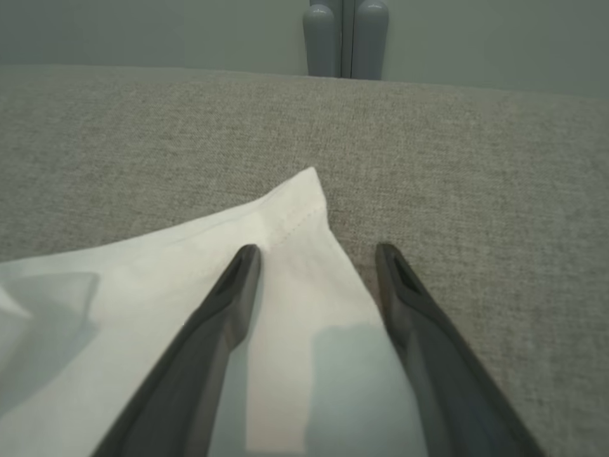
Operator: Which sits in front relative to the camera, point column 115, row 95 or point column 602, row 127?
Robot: Point column 602, row 127.
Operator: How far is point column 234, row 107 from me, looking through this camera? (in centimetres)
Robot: Roughly 13.4 cm.
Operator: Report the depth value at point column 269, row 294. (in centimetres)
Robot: Roughly 9.3 cm.
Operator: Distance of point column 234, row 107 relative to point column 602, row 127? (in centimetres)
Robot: Roughly 15.0 cm.
